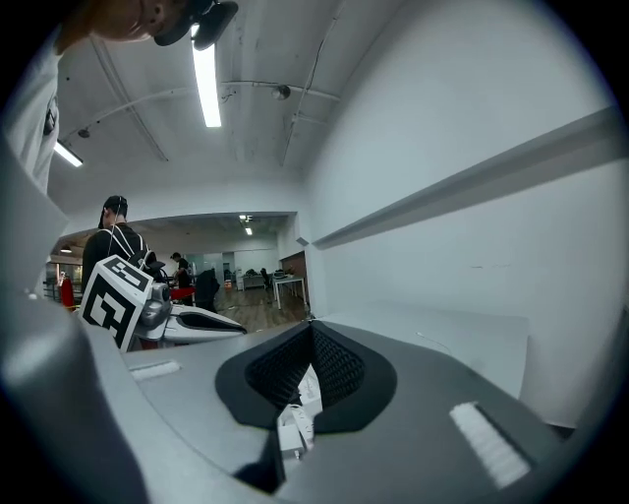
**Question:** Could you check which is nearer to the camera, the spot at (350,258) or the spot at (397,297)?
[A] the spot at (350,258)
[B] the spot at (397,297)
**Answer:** B

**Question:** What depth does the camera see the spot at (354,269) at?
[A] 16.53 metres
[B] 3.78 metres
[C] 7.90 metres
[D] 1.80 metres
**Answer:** D

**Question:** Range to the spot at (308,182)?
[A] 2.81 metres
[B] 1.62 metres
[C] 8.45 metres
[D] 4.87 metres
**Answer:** A

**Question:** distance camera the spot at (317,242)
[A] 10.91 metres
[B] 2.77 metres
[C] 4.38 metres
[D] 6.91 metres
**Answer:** B

